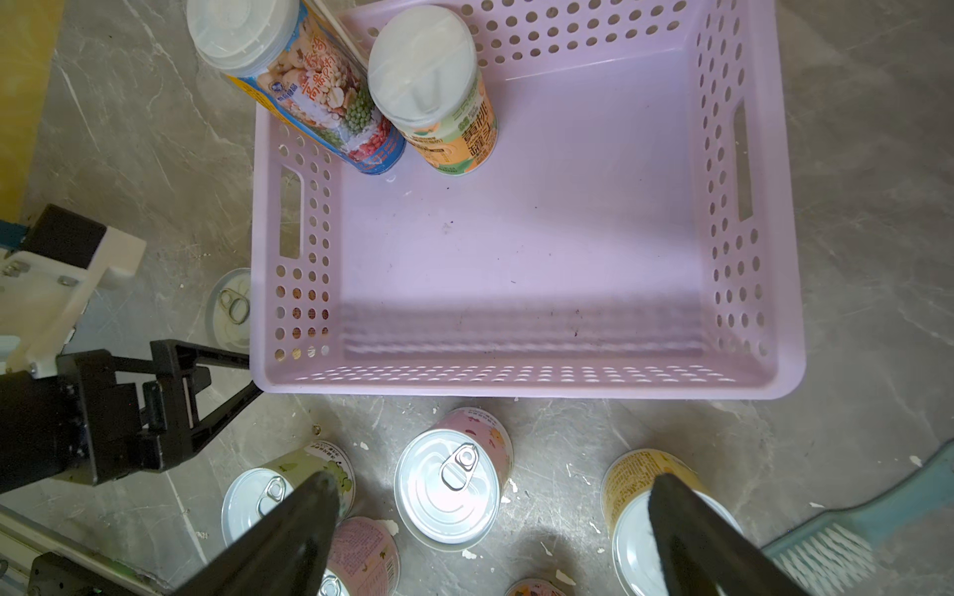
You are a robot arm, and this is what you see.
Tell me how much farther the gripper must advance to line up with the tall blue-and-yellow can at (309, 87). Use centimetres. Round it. 19
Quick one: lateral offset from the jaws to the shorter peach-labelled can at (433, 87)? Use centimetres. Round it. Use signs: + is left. +4
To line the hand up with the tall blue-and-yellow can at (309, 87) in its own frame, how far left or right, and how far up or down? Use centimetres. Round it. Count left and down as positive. +12, -11
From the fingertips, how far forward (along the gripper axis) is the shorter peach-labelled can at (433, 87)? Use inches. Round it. 8
